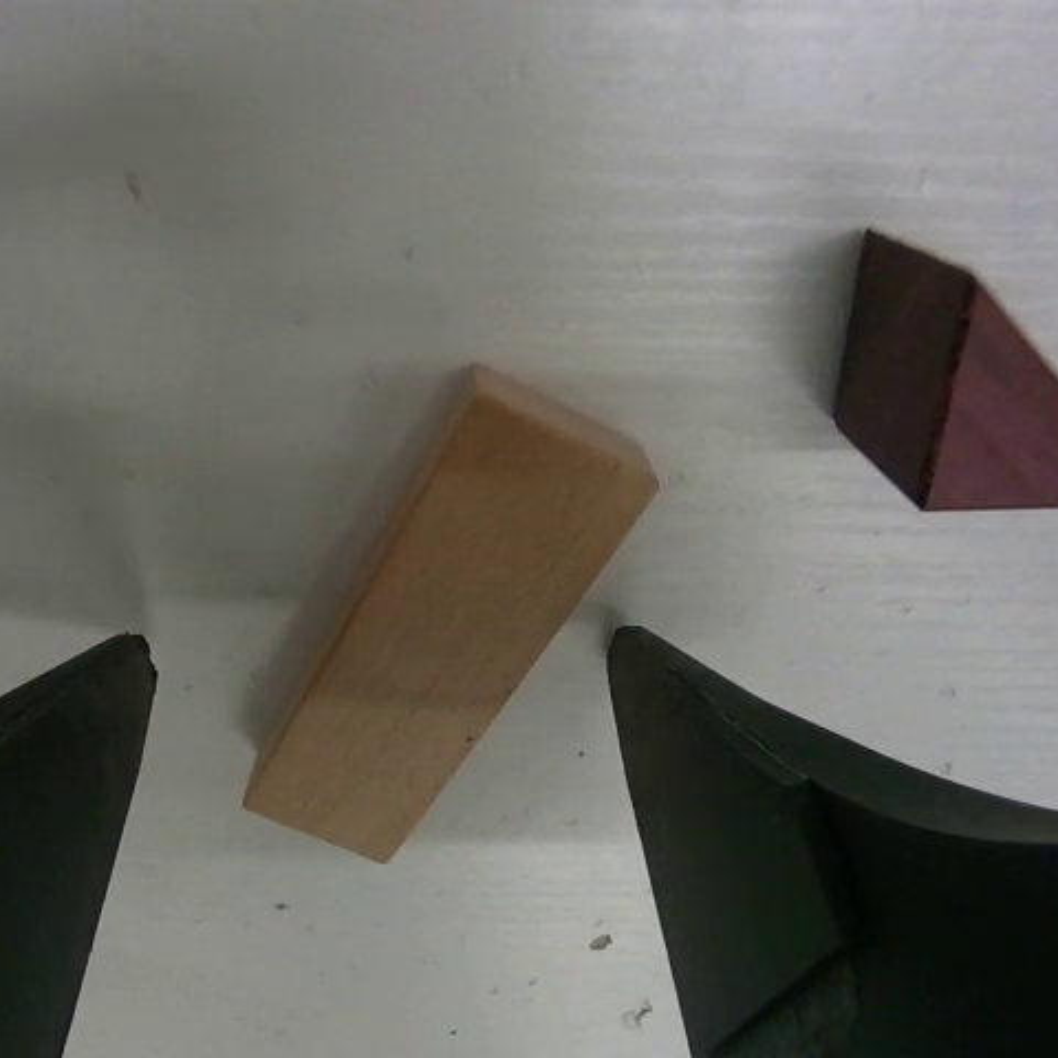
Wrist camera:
### Can I get the width of the light tan wooden block at pixel [450, 618]? Give it in mm.
31

### Depth check: which is nearer the camera, the small dark reddish-brown wedge block at pixel [957, 408] or the light tan wooden block at pixel [450, 618]?
small dark reddish-brown wedge block

